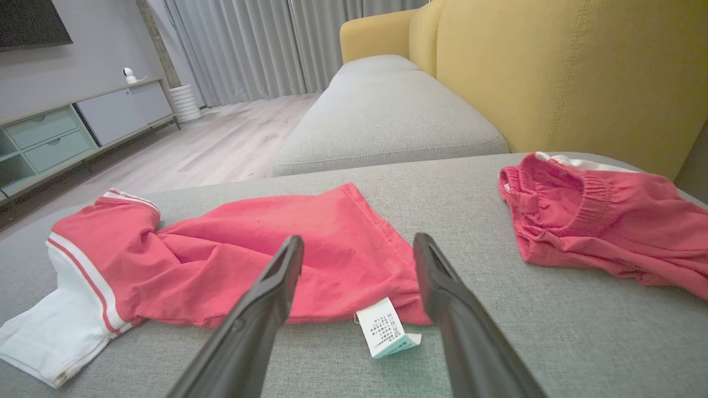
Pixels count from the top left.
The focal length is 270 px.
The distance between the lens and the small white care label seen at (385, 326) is 0.18 m.
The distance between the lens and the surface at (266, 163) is 1.59 m.
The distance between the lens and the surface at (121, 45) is 2.44 m.
